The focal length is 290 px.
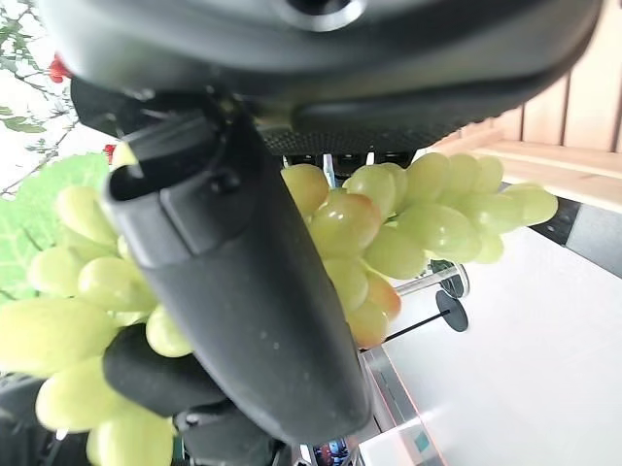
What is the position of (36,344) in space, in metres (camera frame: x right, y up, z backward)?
(-0.070, -0.026, -0.074)

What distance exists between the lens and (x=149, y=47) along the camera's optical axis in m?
0.04

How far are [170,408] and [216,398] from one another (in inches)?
0.54

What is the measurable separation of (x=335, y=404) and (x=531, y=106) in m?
0.46

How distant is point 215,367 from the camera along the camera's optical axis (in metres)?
0.07

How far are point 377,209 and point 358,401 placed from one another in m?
0.06

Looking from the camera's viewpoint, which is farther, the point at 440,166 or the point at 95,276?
the point at 440,166

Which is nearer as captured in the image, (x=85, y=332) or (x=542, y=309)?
(x=85, y=332)

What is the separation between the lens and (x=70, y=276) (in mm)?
82

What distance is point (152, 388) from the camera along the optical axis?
82 millimetres

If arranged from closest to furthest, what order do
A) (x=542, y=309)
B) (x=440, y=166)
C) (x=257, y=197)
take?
(x=257, y=197)
(x=440, y=166)
(x=542, y=309)

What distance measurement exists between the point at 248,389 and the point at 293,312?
0.02 m

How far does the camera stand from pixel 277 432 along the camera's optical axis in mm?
77

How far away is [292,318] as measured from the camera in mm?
63

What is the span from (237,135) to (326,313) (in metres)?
0.04

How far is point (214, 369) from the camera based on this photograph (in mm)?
66

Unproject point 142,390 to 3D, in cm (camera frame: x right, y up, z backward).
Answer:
(-4.7, -4.2, -8.2)

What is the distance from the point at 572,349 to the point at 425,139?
132.1 cm

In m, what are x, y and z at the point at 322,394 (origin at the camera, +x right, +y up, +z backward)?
(0.003, -0.039, -0.073)

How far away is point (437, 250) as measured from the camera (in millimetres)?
101

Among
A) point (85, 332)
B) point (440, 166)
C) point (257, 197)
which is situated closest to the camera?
point (257, 197)

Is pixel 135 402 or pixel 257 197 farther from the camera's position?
pixel 135 402

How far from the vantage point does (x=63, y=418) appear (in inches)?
2.94
